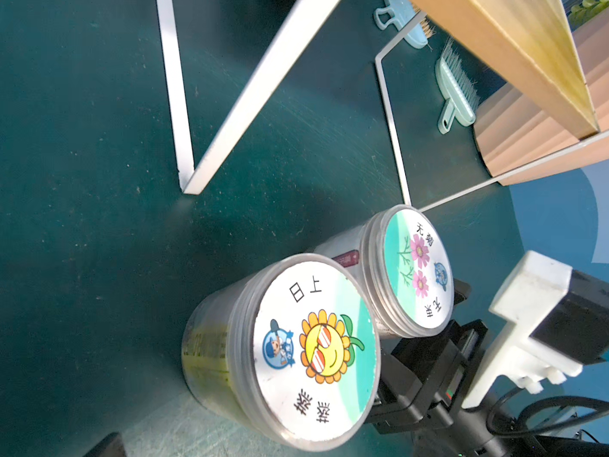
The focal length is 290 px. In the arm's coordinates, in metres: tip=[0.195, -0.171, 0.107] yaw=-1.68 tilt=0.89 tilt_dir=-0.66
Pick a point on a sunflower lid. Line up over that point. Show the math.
Sunflower lid: pixel (313, 349)
Where the gripper would land: (240, 417)
Gap right in the picture ≈ 0.029 m
Gap up in the picture ≈ 0.023 m
Picture right, in the arm's axes = (cos(yaw), sin(yaw)) = (cos(-1.68), sin(-1.68)) = (-0.109, -0.994)
Picture up, in the arm's axes = (-sin(yaw), cos(yaw)) = (0.994, -0.109)
Move = gap right × picture right + gap up × picture up = 0.029 × (-0.109, -0.994) + 0.023 × (0.994, -0.109) = (0.020, -0.031) m
Target = tip + move = (0.195, -0.171) + (0.020, -0.031) = (0.215, -0.202) m
Length of the move = √(0.020² + (-0.031)²) = 0.037 m
Lined up already (within 0.02 m)? 0.037 ≥ 0.02, so no
